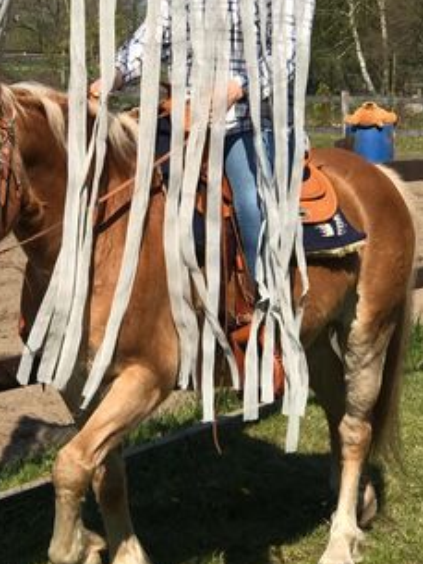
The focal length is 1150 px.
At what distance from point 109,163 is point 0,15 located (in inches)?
25.4

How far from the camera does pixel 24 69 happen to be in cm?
522

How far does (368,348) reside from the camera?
4883mm

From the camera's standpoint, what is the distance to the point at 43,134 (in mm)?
3525

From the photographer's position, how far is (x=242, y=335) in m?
4.01

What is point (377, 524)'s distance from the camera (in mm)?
5028

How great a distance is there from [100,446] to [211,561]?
122cm

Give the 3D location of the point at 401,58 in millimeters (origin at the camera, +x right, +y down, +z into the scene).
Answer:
(8566, -10098, 52364)

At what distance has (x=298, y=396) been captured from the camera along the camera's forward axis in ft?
13.0

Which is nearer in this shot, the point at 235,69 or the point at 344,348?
the point at 235,69

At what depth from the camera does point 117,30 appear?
3.98 m

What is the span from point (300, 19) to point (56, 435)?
270cm

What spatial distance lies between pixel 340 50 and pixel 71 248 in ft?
154

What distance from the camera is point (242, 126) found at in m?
3.94

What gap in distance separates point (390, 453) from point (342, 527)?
0.62m

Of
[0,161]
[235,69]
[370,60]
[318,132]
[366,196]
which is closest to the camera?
[0,161]

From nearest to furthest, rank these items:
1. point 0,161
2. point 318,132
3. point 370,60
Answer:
point 0,161, point 318,132, point 370,60

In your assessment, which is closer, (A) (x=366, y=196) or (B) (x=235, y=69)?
(B) (x=235, y=69)

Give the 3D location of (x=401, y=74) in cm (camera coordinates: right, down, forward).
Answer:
(850, -928, 5200)

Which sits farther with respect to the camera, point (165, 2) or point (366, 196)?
point (366, 196)

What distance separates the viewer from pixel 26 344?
3601mm

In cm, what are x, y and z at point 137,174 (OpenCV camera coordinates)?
(-23, -34, 363)

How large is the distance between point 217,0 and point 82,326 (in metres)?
1.14
